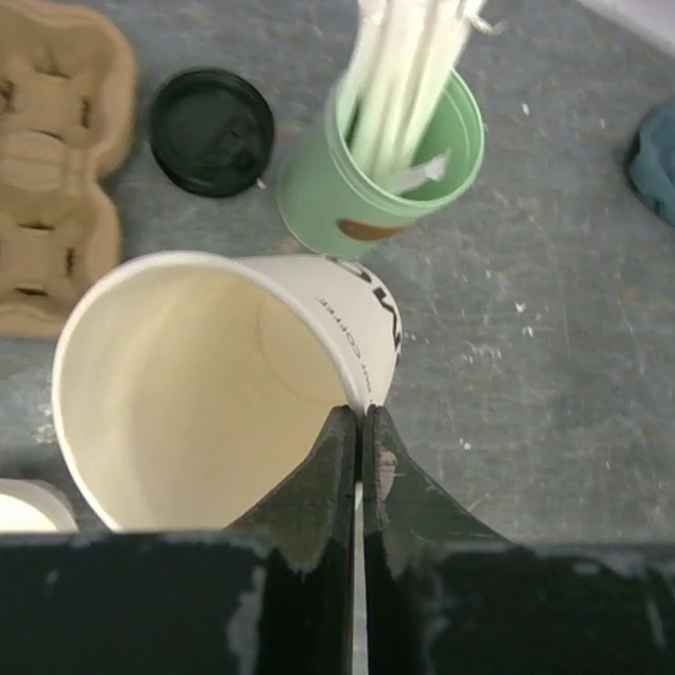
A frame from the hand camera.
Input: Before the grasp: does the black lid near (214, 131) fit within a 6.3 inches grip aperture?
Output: Yes
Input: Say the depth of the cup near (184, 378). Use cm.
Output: 18.5 centimetres
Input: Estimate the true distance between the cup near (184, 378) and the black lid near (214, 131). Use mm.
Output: 328 millimetres
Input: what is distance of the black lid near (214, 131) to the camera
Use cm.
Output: 45.9 centimetres
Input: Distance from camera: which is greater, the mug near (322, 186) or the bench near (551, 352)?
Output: The bench
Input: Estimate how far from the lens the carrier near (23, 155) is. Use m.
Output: 0.368 metres
